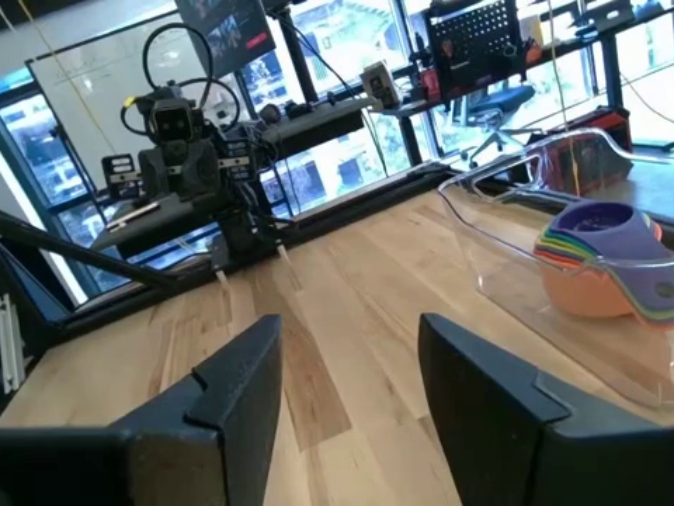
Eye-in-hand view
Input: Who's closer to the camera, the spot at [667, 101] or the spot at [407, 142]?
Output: The spot at [407, 142].
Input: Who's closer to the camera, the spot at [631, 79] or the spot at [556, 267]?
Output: The spot at [556, 267].
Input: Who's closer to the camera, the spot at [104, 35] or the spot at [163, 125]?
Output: The spot at [163, 125].
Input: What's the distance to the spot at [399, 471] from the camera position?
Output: 0.30 meters.
